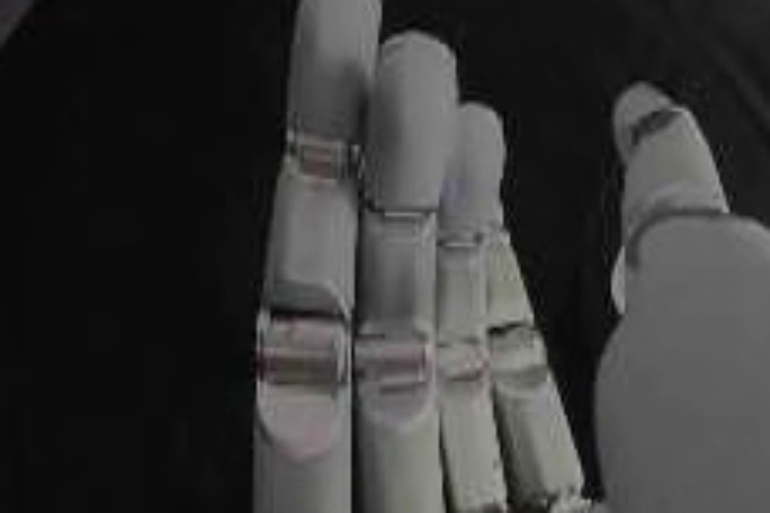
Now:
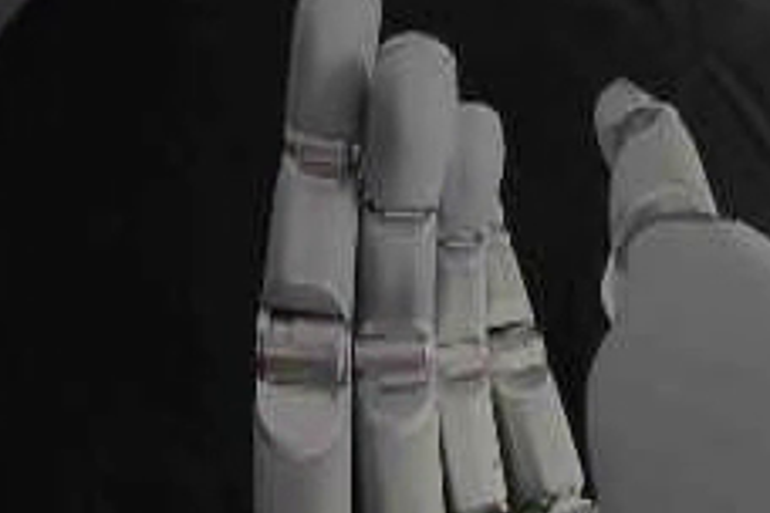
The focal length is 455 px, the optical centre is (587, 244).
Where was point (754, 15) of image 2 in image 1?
[760, 9]
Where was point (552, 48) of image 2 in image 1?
[564, 39]
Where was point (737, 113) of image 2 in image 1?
[743, 104]
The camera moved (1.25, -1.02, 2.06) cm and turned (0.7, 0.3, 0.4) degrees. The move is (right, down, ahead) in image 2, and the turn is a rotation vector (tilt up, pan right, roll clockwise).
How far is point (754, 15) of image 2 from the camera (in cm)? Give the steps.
In image 1: (760, 9)
Lens distortion: too large to triangulate
Depth ≈ 102.8 cm
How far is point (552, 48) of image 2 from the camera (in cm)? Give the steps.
In image 1: (564, 39)
Lens distortion: too large to triangulate
Depth ≈ 68.9 cm
